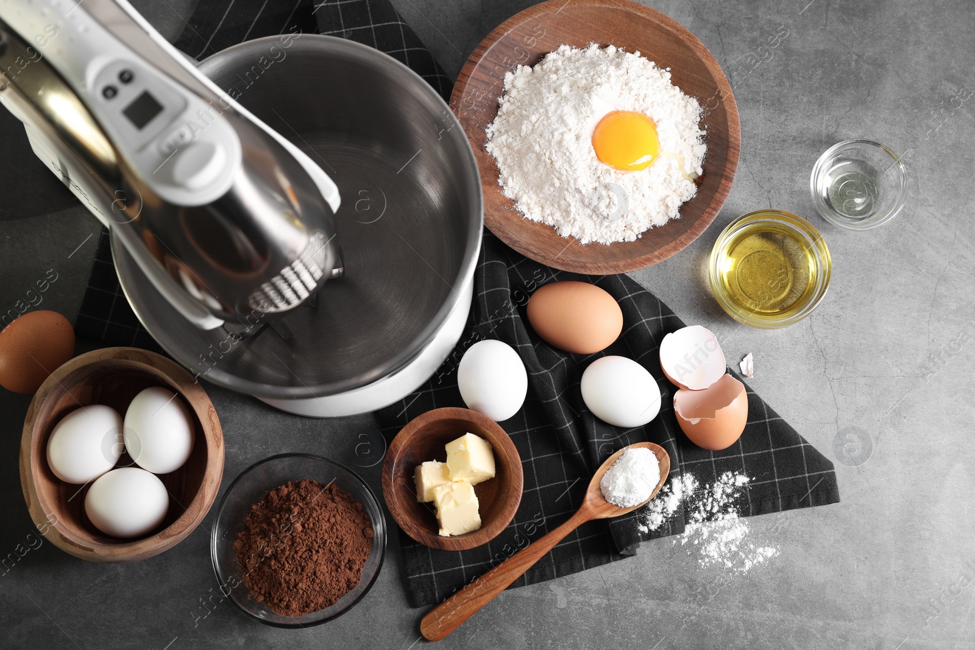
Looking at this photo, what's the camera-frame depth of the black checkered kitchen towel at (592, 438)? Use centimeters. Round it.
56
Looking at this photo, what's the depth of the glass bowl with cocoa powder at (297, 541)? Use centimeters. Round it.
52
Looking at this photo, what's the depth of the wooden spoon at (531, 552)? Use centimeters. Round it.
55
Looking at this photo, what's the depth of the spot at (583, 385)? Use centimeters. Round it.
56
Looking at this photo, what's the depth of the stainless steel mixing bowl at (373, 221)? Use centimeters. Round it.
54
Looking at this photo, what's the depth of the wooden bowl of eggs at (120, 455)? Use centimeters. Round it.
52
